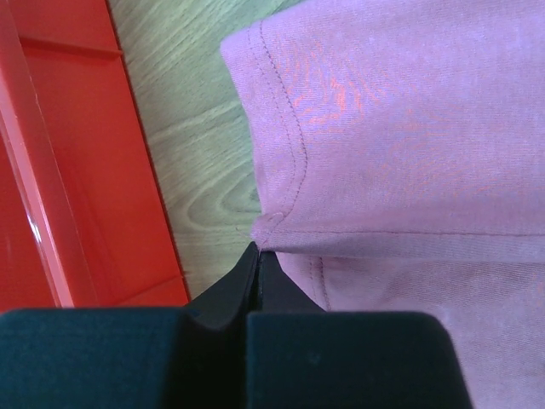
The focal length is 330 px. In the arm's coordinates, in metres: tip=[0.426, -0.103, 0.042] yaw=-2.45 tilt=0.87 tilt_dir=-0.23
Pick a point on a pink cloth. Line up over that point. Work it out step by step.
Pink cloth: at (396, 111)
Where the gripper would land: (282, 240)
Gap right in the image ≈ 0.051 m
Gap up in the image ≈ 0.059 m
Image right, in the arm's axes = (cos(yaw), sin(yaw)) = (cos(-2.45), sin(-2.45)) = (-0.770, -0.638)
Image up, in the arm's axes = (-sin(yaw), cos(yaw)) = (0.638, -0.770)
Move = gap right · image right + gap up · image up = 0.051 · (-0.770, -0.638) + 0.059 · (0.638, -0.770) = (-0.002, -0.078) m
Target = tip + move = (0.426, -0.103) + (-0.002, -0.078) = (0.424, -0.181) m
Distance to move = √((-0.002)² + (-0.078)²) = 0.078 m
Lined up already (within 0.02 m)? 0.078 ≥ 0.02, so no
